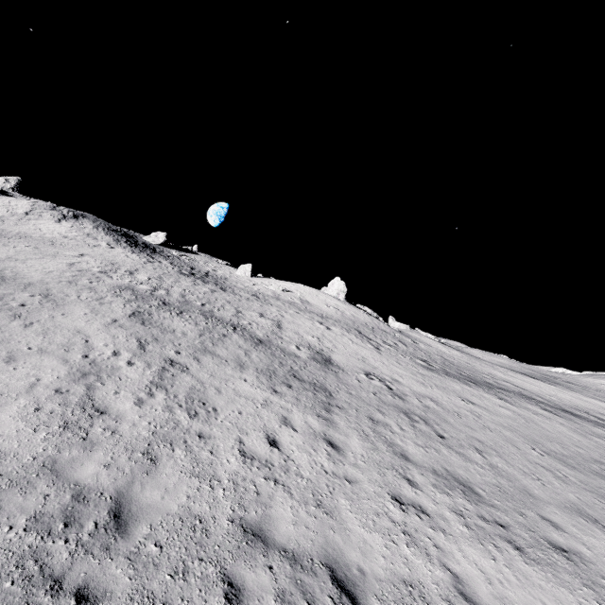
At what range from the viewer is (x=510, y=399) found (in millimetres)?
21234

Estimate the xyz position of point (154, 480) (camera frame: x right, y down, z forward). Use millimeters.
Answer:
(-3104, 3739, 6348)

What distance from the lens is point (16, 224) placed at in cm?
2975

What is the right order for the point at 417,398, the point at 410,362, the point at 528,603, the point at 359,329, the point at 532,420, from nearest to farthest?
the point at 528,603 → the point at 417,398 → the point at 532,420 → the point at 410,362 → the point at 359,329

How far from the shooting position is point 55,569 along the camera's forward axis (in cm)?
426

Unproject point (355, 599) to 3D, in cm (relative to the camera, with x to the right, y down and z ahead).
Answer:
(90, 499, 507)

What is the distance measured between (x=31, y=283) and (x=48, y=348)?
856 centimetres

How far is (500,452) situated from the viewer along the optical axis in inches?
478

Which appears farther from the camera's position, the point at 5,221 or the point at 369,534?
the point at 5,221

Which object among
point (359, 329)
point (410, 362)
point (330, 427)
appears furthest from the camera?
point (359, 329)

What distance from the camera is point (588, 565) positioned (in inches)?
289

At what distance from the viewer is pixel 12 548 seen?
14.3 feet

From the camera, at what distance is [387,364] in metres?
21.0

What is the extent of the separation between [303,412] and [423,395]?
28.1 ft

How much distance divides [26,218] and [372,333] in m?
39.4

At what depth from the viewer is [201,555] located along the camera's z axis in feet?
16.7

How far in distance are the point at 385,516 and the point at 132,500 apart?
5519mm

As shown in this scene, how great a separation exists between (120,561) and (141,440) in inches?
121

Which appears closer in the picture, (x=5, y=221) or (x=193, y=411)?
(x=193, y=411)

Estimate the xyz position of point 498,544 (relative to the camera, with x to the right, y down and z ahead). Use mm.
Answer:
(4686, 5793, 7227)

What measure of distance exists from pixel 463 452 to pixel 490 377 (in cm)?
2043

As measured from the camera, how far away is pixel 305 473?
7.88m

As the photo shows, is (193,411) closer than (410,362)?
Yes
